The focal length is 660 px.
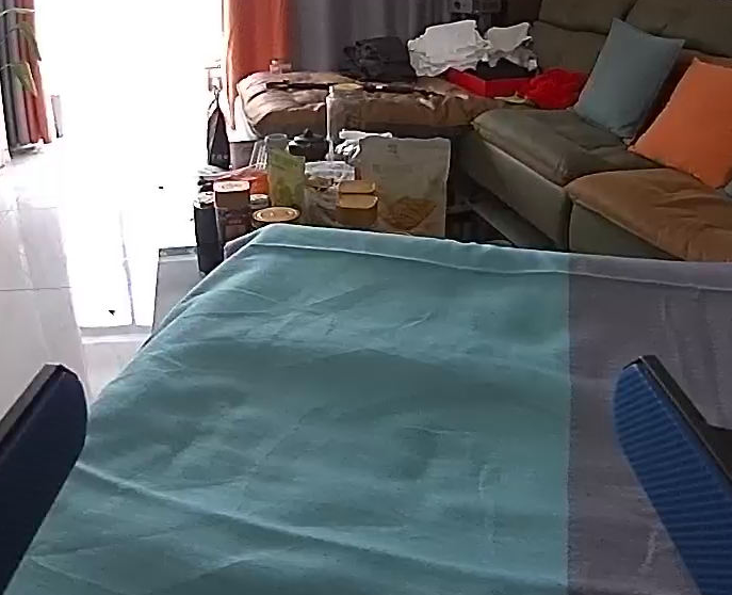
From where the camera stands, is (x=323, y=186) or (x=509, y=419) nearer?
(x=509, y=419)

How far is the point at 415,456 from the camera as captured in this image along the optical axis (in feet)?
0.864

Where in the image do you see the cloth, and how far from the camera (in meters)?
[320,454], 0.263 meters

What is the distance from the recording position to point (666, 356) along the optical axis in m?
0.319

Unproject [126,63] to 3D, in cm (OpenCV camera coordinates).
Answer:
(-138.9, -130.9, 342.4)

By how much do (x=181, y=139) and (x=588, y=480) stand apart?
3.421 m

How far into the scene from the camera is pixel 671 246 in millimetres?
1282

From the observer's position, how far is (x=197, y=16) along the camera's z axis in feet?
11.137

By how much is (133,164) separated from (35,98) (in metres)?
0.794

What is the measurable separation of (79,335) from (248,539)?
1644 mm

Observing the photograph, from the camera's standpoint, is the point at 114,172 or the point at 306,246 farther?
the point at 114,172

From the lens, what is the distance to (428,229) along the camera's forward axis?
3.724ft

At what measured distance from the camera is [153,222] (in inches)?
95.07

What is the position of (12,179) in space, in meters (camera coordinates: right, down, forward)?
(-1.731, -0.517, 2.841)

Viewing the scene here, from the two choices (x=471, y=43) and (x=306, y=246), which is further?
(x=471, y=43)

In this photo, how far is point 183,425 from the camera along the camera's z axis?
0.272 meters

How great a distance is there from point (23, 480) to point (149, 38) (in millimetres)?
3819

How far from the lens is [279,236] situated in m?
0.436
